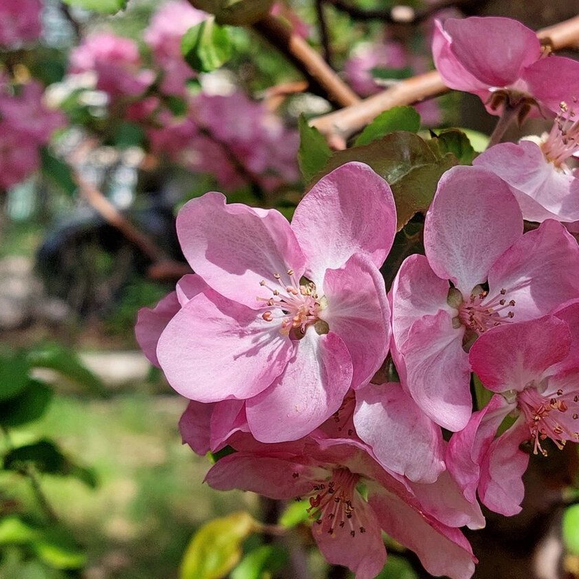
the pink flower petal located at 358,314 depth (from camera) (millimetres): 162
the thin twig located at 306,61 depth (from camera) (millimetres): 261
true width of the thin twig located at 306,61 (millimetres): 7
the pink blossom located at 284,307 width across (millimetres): 42
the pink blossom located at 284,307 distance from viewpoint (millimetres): 172
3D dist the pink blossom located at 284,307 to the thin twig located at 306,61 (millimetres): 110
